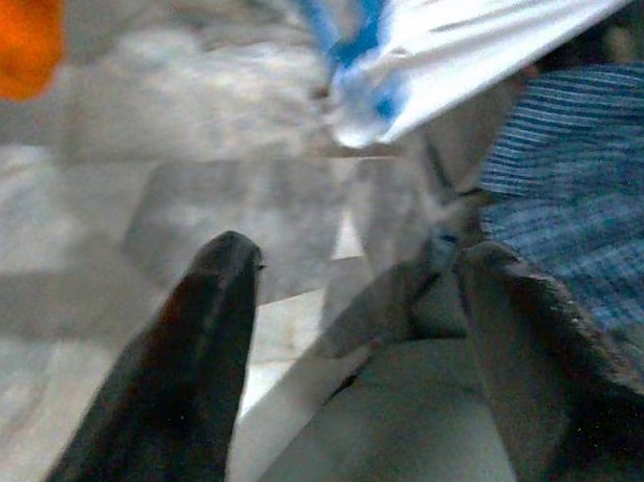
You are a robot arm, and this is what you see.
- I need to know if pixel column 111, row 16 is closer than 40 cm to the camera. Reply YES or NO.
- NO
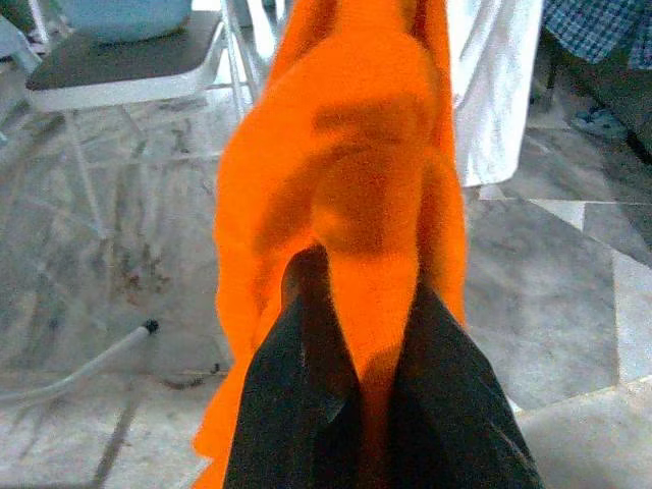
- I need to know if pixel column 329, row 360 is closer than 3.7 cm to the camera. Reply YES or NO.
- NO
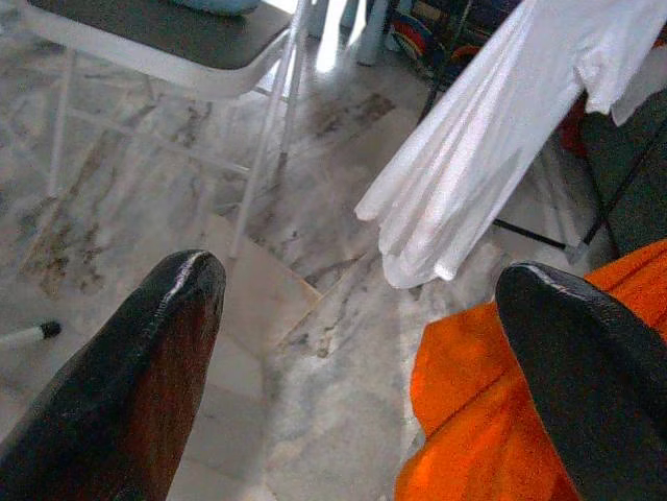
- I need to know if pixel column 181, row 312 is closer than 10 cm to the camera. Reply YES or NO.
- YES
